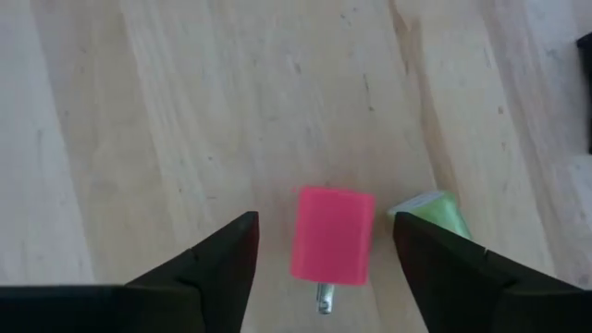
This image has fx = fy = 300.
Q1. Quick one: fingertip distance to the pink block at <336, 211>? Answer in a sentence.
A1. The distance separating the pink block at <336, 211> from the fingertips is 1.7 centimeters.

